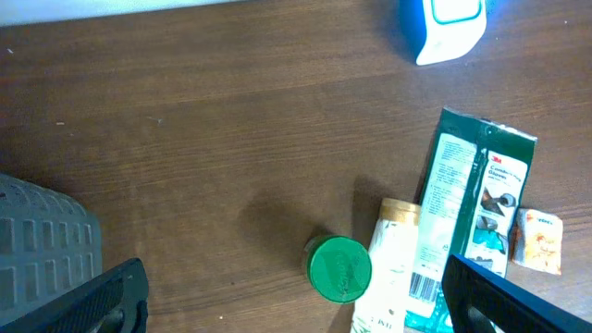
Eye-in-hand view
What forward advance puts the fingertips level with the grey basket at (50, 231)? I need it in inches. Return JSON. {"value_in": 5.3}
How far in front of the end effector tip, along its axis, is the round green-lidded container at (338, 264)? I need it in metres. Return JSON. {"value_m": 0.163}
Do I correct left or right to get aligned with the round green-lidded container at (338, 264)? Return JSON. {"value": "right"}
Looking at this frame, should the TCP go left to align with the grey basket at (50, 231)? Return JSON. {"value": true}
